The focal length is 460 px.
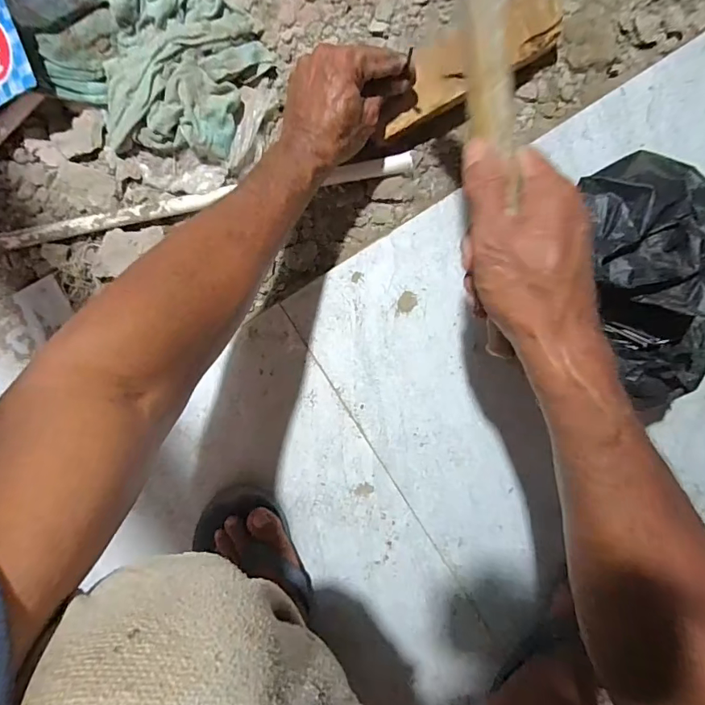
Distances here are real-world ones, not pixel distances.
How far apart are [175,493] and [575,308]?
439mm

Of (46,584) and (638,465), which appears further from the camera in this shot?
(638,465)

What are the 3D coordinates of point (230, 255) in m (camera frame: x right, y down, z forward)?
(-0.078, -0.062, 0.291)

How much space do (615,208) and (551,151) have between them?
11.9 cm

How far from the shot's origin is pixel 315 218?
1.652 feet

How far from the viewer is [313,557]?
0.523 m

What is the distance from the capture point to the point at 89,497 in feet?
0.561

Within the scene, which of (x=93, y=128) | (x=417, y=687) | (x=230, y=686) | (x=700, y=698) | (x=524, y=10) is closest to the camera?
(x=230, y=686)

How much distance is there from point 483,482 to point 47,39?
2.165ft

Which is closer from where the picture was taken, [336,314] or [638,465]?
[638,465]

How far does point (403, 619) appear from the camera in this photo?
0.542 metres

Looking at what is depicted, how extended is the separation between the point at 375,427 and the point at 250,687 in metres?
0.374

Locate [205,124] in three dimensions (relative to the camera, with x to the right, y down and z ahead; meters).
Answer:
(-0.147, -0.226, 0.447)

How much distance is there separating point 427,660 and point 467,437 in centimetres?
27.4

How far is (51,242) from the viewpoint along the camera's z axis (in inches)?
19.60

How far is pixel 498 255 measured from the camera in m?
0.261

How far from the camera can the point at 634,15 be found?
1.593 ft

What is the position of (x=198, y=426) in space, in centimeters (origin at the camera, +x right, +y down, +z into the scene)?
(-16.8, 8.1, 49.7)

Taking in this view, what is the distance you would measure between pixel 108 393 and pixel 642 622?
31.1 centimetres

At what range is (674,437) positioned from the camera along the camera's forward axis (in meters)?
0.521

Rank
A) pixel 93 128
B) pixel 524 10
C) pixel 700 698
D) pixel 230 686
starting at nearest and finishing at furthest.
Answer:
pixel 230 686
pixel 700 698
pixel 524 10
pixel 93 128

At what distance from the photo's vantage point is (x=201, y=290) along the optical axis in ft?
0.874
